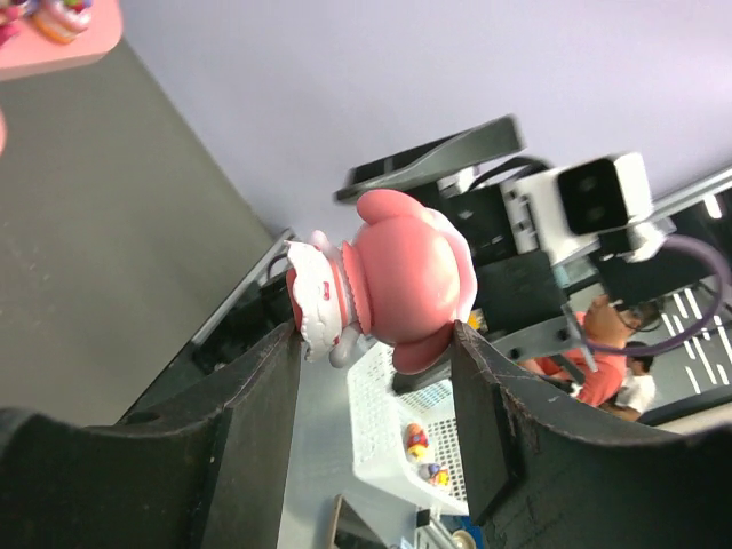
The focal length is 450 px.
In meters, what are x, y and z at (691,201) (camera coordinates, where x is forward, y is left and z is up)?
(0.736, -0.532, 0.122)

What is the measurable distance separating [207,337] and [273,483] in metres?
0.472

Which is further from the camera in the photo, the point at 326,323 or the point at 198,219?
the point at 198,219

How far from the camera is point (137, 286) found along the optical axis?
497 millimetres

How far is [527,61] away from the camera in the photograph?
679mm

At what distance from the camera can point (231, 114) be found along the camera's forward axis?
2.516 ft

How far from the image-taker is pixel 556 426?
0.065m

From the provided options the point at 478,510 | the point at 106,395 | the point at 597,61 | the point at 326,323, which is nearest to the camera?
the point at 478,510

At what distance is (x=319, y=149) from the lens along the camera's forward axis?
2.561ft

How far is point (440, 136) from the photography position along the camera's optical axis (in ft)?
2.459

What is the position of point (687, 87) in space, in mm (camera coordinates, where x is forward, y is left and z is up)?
(670, -480, 285)

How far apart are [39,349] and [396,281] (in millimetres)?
384

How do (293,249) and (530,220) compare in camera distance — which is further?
(530,220)

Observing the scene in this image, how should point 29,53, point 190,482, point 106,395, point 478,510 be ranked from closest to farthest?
point 190,482 < point 478,510 < point 29,53 < point 106,395

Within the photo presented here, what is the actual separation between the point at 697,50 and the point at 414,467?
0.812m

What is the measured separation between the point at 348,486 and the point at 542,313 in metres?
0.507

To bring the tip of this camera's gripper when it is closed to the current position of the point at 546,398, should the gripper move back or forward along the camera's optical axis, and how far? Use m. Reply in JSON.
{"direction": "back", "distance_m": 0.067}

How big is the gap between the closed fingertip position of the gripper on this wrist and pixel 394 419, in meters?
0.542

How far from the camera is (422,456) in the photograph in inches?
33.18

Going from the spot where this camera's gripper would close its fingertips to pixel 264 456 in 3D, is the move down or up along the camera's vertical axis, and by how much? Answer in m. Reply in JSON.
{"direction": "down", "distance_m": 0.023}

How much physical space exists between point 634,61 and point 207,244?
0.687 metres

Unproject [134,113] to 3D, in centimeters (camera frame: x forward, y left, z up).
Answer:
(62.7, 33.6, 22.9)

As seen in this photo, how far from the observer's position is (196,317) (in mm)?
555

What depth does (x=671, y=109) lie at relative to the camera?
687 millimetres

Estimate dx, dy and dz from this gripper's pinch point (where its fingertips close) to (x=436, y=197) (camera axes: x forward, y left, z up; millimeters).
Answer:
(119, -38, 66)

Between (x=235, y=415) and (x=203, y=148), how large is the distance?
0.750 meters

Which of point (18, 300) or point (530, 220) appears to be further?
point (18, 300)
